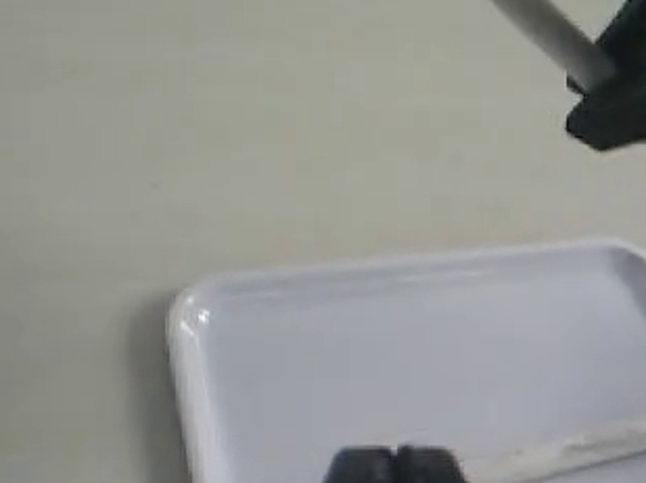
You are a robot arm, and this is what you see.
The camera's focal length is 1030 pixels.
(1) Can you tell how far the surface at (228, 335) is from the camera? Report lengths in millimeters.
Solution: Along the camera's viewing axis, the surface at (228, 335) is 474 mm out.
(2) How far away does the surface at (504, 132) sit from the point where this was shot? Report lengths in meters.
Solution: The surface at (504, 132) lies at roughly 0.60 m from the camera.
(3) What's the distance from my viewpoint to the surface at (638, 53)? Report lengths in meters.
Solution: The camera sees the surface at (638, 53) at a depth of 0.30 m.
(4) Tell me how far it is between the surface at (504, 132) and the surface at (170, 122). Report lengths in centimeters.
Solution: The direct distance between the surface at (504, 132) and the surface at (170, 122) works out to 19 cm.
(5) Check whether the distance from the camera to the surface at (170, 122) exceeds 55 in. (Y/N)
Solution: N
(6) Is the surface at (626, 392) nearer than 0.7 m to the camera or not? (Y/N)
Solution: Y
